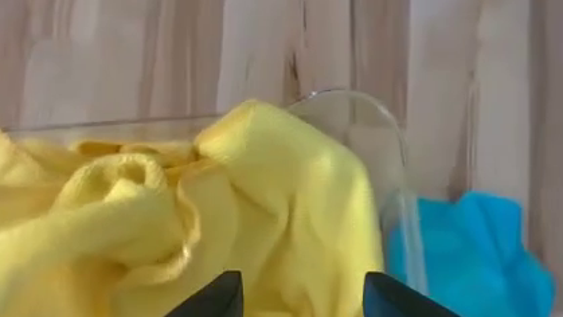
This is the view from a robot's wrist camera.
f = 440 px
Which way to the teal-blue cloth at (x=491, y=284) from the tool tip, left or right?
Right.
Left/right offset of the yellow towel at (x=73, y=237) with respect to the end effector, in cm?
8.6 centimetres to the left.
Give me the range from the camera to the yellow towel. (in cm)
~16.7 centimetres.
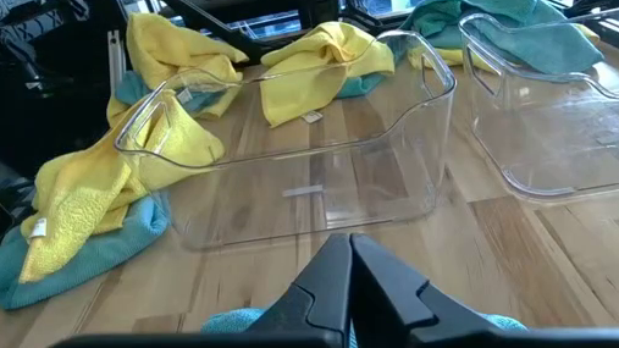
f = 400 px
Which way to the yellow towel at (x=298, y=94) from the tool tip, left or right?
Left.
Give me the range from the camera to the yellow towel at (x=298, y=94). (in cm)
~51.8 centimetres.
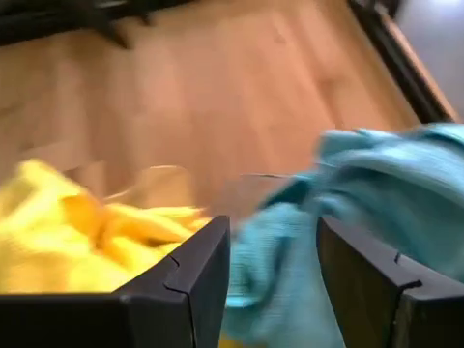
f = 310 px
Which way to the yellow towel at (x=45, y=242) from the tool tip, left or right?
Left.
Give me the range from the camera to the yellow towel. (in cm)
~18.2 centimetres.
